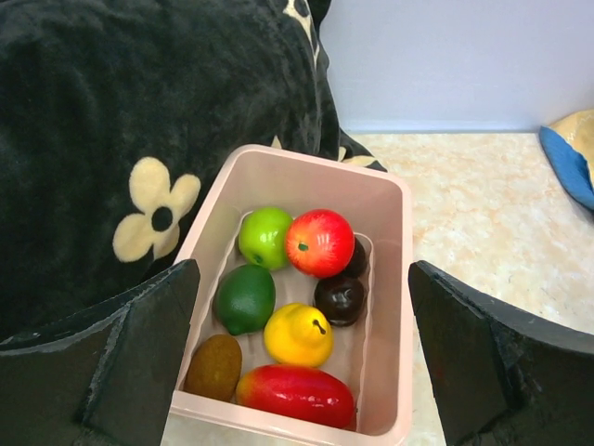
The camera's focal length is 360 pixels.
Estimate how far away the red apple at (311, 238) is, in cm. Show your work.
Real span ≈ 7.6 cm
Opposite edges: (290, 227), (350, 258)
Apparent span = √((350 - 290)² + (258 - 227)²) = 68 px
Distance from the camera = focal length × real span / apparent span = 360 × 7.6 / 68 = 40.2 cm
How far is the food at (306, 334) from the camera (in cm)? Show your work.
Real span ≈ 7.4 cm
Opposite edges: (265, 329), (332, 338)
Apparent span = √((332 - 265)² + (338 - 329)²) = 68 px
Distance from the camera = focal length × real span / apparent span = 360 × 7.4 / 68 = 39.2 cm
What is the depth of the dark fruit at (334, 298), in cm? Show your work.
Real span ≈ 5.8 cm
Opposite edges: (315, 293), (363, 307)
Apparent span = √((363 - 315)² + (307 - 293)²) = 50 px
Distance from the camera = focal length × real span / apparent span = 360 × 5.8 / 50 = 41.8 cm
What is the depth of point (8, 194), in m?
0.262
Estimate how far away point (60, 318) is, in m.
0.316
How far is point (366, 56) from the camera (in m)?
0.631
